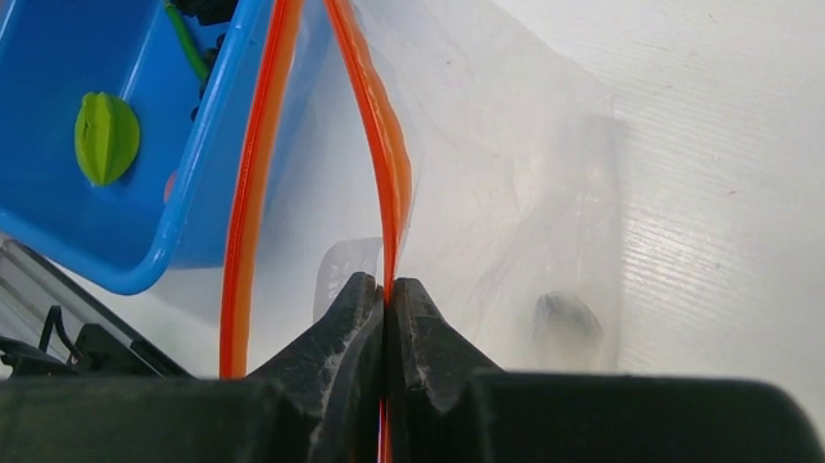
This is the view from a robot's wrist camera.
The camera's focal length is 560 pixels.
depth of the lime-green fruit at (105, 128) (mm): 541
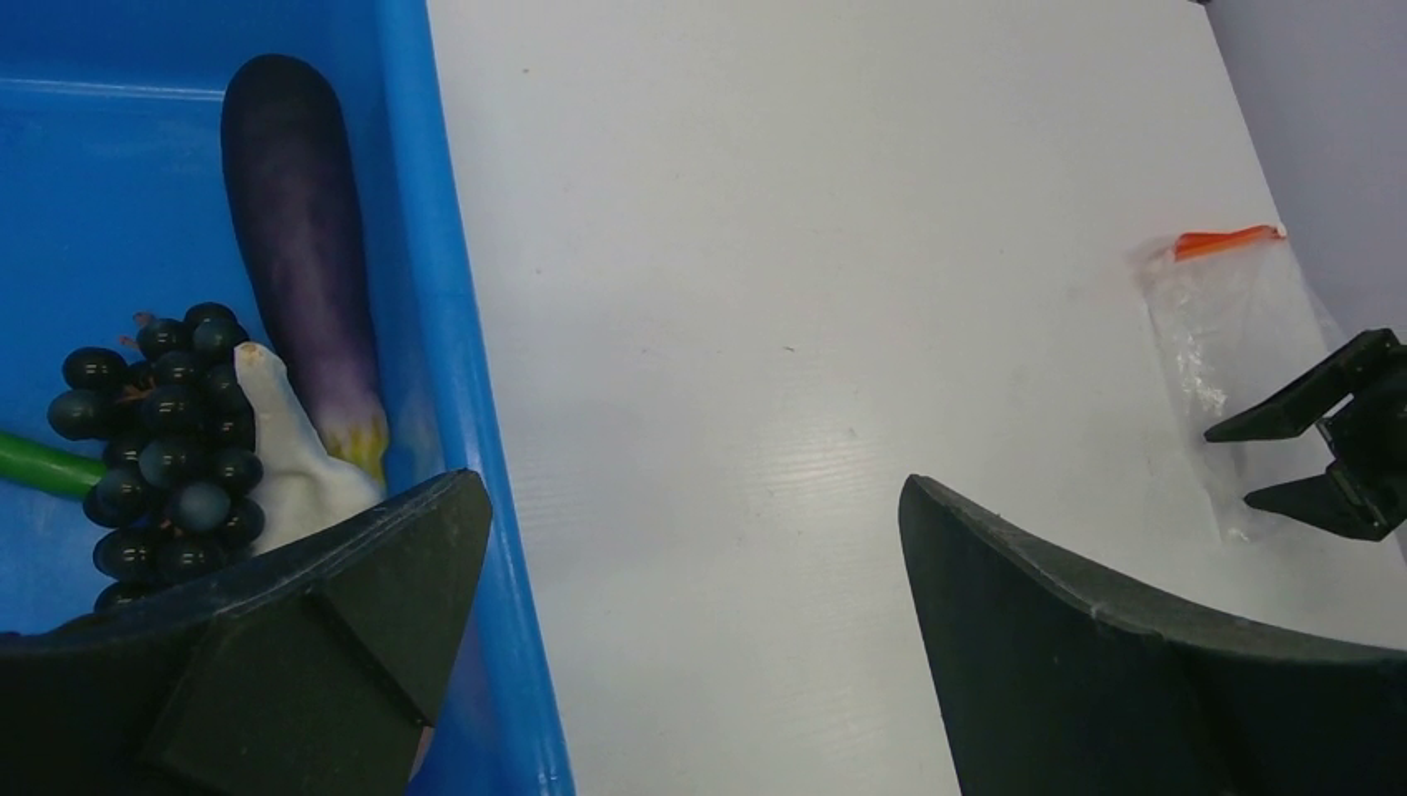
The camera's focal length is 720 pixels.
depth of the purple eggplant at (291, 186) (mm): 294
